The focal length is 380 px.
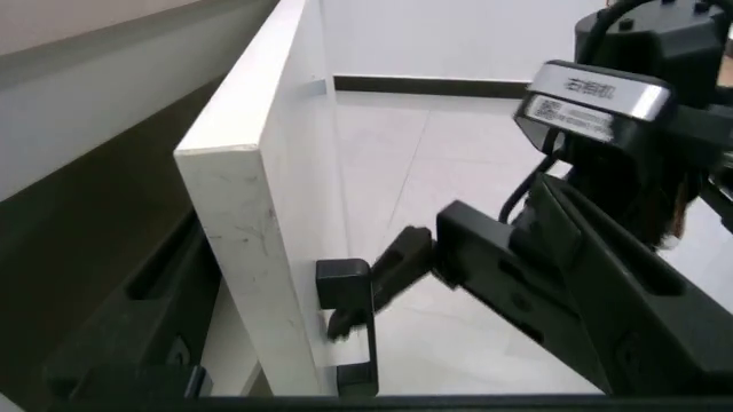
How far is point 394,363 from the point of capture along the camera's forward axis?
2.577 feet

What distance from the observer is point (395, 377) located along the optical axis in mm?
771

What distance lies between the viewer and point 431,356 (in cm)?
76.9

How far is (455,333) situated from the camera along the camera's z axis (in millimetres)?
772
